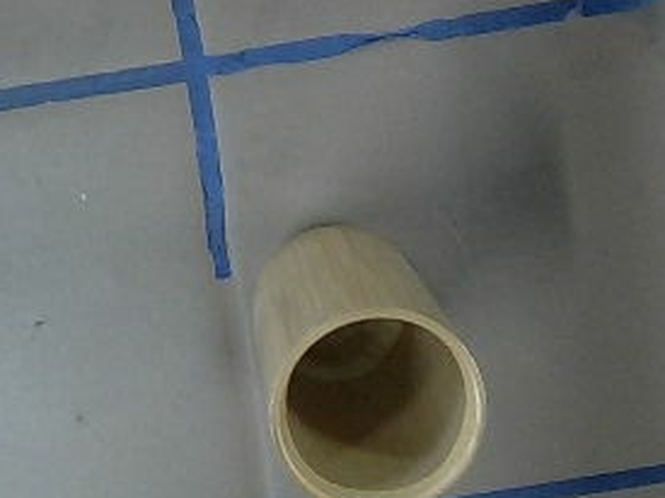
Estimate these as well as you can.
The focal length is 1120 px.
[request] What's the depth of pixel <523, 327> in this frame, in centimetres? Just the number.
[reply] 55.7
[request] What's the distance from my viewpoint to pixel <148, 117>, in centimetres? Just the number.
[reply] 50.8
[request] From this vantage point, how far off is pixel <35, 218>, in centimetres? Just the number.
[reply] 51.5
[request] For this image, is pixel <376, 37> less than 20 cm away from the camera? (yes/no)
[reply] no
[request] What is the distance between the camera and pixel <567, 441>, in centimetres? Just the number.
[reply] 57.7
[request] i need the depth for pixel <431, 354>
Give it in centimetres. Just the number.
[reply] 48.2
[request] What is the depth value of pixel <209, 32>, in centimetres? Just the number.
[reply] 50.0
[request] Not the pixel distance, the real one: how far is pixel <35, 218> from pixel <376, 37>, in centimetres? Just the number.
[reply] 18.0
